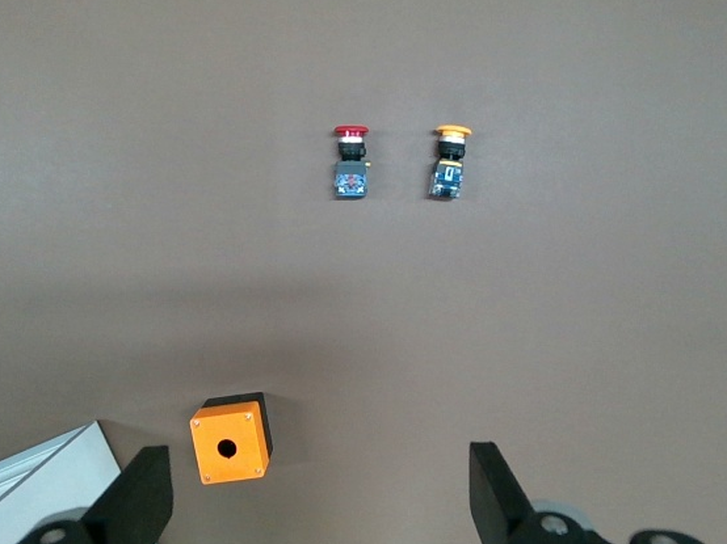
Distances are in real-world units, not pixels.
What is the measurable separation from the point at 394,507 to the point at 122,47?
0.637 metres

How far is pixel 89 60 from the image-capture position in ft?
1.856

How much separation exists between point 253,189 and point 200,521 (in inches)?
16.66

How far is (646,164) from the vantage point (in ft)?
1.913

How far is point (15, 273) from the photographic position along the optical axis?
595mm

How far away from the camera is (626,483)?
63.2 centimetres

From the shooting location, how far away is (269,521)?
63.8cm

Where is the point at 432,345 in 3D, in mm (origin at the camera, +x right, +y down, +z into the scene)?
(82, 88, 609)

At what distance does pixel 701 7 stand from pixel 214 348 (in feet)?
2.213

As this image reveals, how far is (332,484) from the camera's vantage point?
2.074ft

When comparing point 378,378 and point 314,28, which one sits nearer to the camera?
point 314,28

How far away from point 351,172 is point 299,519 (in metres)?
0.435

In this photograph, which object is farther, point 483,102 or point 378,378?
point 378,378

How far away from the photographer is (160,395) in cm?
61.5

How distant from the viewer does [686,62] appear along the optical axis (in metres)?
0.569

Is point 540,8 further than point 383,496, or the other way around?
point 383,496

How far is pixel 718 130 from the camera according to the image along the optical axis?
57.8 cm

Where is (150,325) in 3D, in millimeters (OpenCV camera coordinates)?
(-257, 65, 605)

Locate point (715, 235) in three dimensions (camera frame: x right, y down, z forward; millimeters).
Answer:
(410, -43, 593)

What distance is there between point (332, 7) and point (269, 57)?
0.292 ft

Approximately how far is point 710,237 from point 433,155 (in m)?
0.338
